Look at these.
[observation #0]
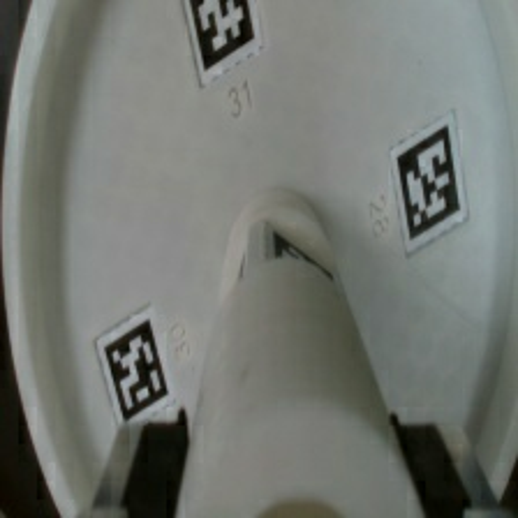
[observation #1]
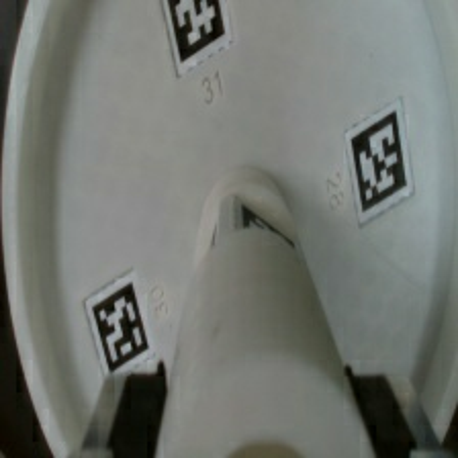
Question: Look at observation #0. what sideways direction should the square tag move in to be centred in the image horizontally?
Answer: Left.

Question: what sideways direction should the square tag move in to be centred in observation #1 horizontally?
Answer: Left.

